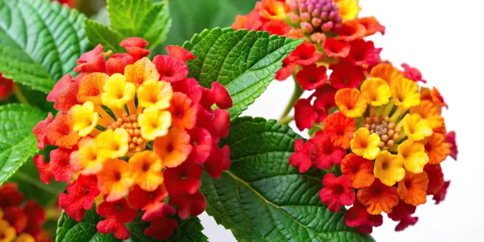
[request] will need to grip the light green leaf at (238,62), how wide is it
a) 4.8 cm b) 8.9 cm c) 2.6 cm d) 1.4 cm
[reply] c
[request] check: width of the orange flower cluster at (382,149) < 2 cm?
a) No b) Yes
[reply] a
